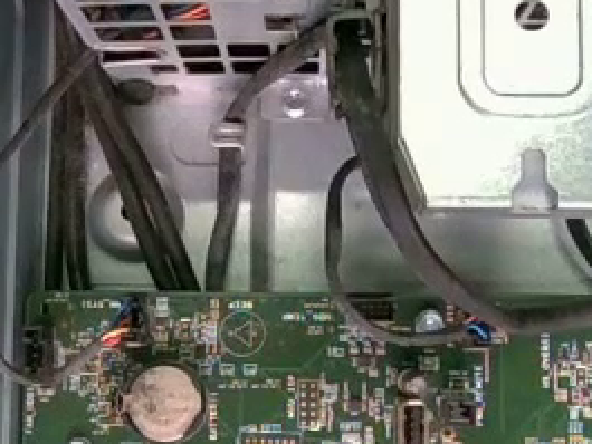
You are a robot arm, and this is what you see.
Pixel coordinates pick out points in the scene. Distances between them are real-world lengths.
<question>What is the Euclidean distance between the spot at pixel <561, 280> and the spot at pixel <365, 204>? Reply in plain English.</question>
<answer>Measured in 3D, the distance from the spot at pixel <561, 280> to the spot at pixel <365, 204> is 6 centimetres.</answer>
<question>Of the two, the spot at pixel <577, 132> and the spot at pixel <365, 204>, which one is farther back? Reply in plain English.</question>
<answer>Ranking the spot at pixel <577, 132> and the spot at pixel <365, 204> by depth, the farther comes out as the spot at pixel <365, 204>.</answer>
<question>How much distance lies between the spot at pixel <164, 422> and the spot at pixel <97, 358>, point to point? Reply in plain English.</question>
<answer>The spot at pixel <97, 358> lies at a distance from the spot at pixel <164, 422> of about 3 centimetres.</answer>
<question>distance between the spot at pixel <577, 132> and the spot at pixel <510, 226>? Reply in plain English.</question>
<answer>Taking depth into account, the spot at pixel <577, 132> and the spot at pixel <510, 226> are 10 centimetres apart.</answer>
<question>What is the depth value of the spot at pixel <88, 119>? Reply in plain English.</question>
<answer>The distance from the camera to the spot at pixel <88, 119> comes out to 26 centimetres.</answer>
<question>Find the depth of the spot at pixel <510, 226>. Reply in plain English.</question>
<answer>The range from the camera to the spot at pixel <510, 226> is 26 centimetres.</answer>
